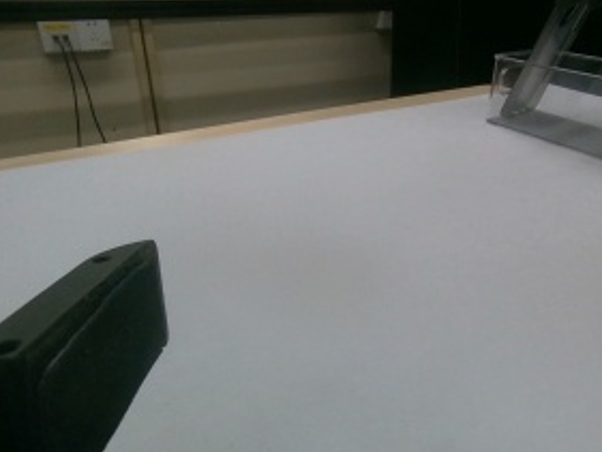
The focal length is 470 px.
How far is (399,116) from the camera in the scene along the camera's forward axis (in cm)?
53.3

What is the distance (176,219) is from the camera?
0.32 m

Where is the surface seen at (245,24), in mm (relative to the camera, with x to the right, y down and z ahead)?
(-182, -671, 1567)

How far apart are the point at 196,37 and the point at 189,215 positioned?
1336mm

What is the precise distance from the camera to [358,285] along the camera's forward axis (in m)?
0.26

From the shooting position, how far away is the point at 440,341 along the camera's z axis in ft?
0.71

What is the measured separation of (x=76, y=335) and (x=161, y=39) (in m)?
1.55

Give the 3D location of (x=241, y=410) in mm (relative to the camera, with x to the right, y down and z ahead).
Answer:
(-24, 74, 188)

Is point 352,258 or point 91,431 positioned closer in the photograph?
point 91,431

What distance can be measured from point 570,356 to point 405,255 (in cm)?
10.6

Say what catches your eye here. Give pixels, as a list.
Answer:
- case (545, 54)

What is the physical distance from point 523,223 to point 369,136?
203mm

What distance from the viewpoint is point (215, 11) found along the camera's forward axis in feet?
4.26

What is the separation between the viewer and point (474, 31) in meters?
1.45

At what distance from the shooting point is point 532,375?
19.7cm

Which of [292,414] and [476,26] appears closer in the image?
[292,414]

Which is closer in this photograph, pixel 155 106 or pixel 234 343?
pixel 234 343

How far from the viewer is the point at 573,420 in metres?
0.18
